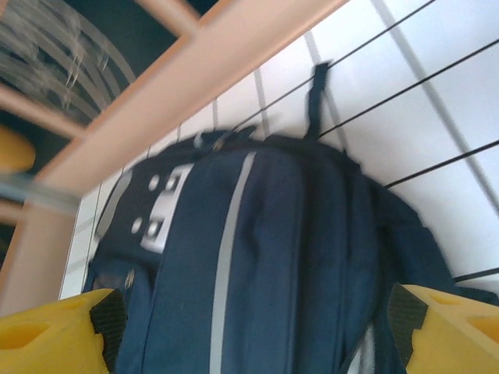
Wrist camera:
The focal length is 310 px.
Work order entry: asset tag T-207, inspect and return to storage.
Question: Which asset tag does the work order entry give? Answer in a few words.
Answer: T-207

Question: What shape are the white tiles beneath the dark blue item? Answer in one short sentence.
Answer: The tiles are rectangular.

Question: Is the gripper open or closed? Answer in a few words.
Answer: The gripper is open.

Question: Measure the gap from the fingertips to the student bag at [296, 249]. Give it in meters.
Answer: 0.142 metres

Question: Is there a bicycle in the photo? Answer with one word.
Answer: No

